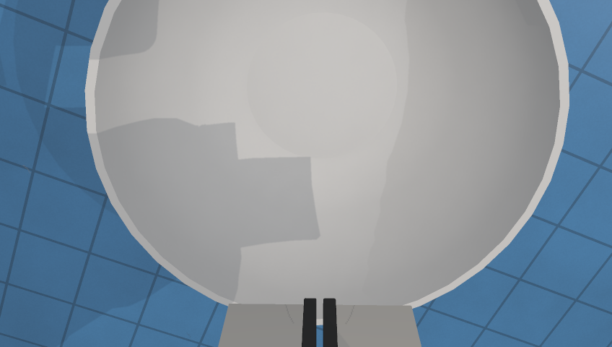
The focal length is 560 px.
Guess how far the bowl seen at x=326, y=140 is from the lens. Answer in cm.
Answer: 24.1
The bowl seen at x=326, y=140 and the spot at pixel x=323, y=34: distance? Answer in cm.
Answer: 4.6
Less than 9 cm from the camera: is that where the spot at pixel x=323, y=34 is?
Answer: no
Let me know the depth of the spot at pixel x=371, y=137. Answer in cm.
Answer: 24.1
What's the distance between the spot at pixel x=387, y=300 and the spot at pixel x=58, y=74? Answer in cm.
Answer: 16.4
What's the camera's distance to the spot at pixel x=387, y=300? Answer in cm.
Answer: 21.7
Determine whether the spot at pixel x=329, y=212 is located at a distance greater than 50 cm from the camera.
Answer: no
